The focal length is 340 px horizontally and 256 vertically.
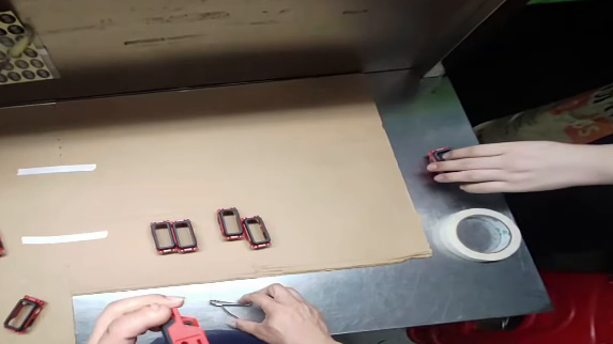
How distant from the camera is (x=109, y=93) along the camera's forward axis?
0.558 metres

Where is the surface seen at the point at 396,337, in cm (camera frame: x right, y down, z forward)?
(34.5, 81.3, 130.3)

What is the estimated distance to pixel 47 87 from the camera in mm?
501

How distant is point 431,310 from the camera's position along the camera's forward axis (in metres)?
0.548

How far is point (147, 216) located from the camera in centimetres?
47.8

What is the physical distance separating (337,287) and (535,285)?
0.299 metres

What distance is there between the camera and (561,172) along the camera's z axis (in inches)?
22.46

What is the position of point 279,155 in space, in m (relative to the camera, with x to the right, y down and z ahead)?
(-0.046, -0.034, 0.599)

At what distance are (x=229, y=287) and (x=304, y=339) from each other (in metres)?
0.145

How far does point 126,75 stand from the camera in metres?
0.538

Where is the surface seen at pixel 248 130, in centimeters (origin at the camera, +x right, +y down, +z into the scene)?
(-10.0, -9.3, 62.1)

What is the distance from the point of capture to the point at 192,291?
1.437 feet

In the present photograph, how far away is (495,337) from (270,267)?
0.990 meters

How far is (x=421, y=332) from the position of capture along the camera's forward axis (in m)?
1.290

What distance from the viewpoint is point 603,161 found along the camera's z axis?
57.1cm

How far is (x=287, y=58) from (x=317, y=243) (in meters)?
0.392

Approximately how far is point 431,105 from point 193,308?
605 mm
